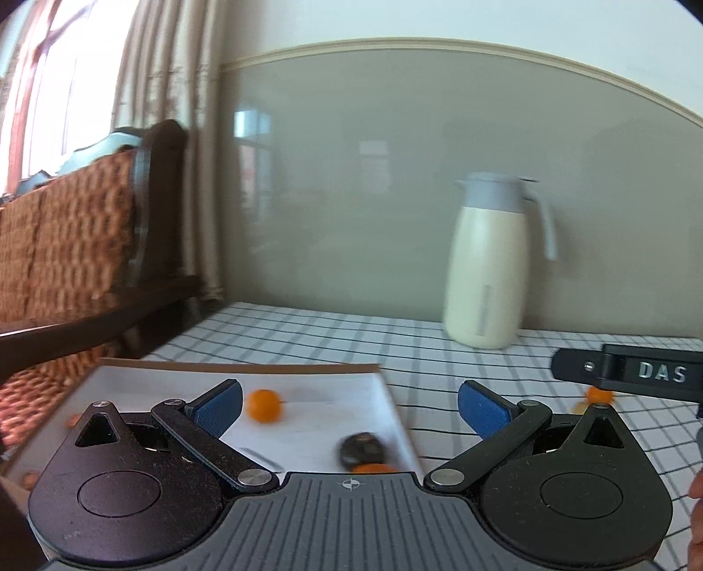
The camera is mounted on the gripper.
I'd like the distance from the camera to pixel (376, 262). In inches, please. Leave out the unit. 24.8
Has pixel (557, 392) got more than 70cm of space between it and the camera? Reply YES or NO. NO.
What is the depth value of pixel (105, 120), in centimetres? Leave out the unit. 58.3
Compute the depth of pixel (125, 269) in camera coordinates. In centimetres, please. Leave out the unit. 51.8
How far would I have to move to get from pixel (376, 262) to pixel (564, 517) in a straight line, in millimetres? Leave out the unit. 601
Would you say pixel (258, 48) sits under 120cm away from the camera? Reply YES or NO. YES.
